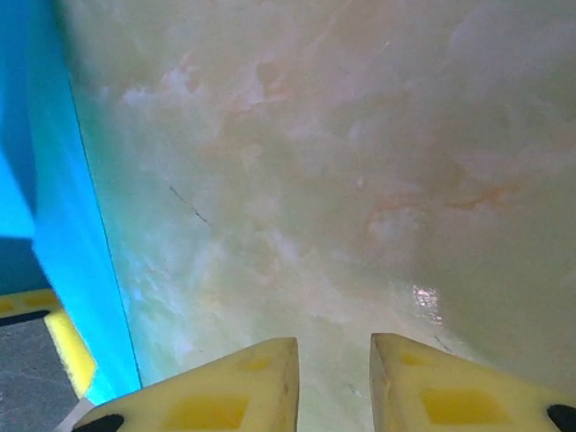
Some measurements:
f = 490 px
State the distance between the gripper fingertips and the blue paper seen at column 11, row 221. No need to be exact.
~13 cm
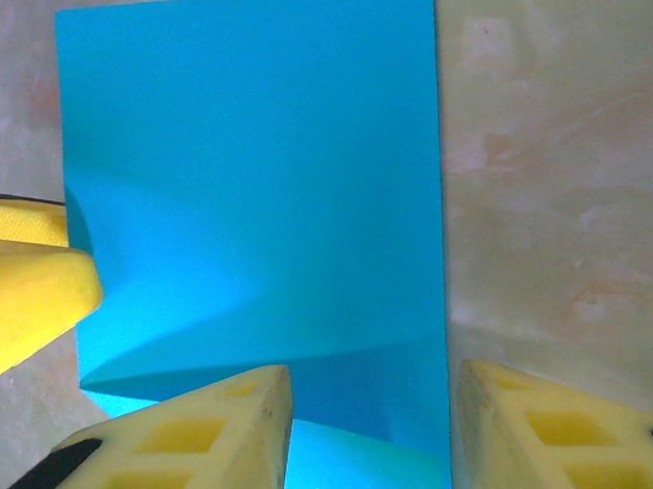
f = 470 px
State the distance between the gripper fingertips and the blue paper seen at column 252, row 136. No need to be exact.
~7 cm
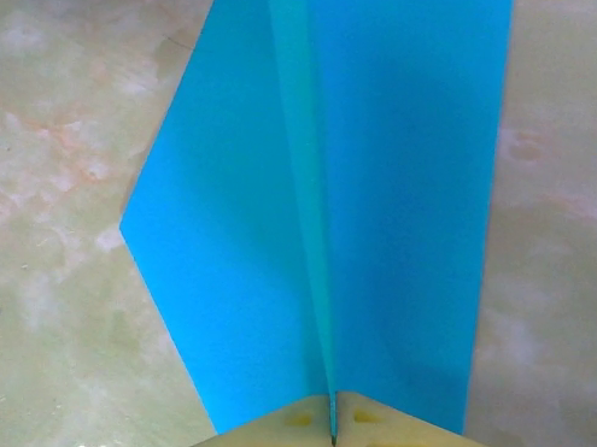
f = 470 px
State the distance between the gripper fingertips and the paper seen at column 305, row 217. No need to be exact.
~5 cm
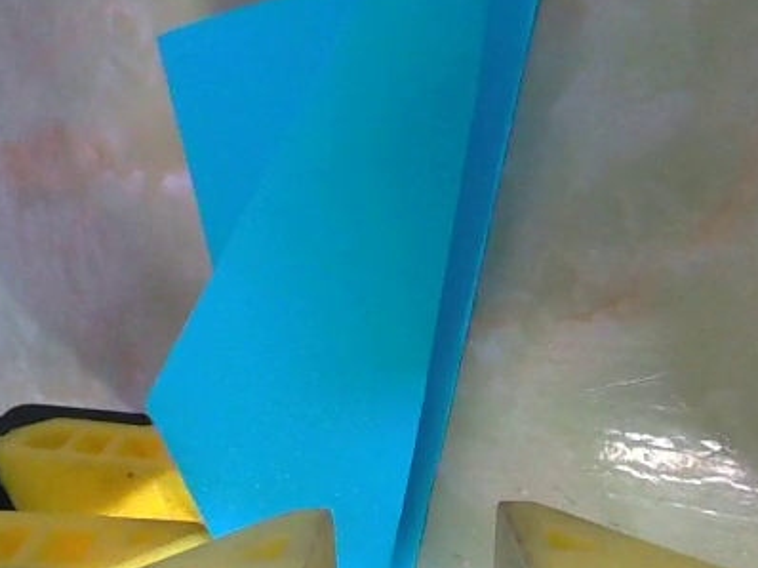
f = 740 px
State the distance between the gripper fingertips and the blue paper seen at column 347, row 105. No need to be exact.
~6 cm
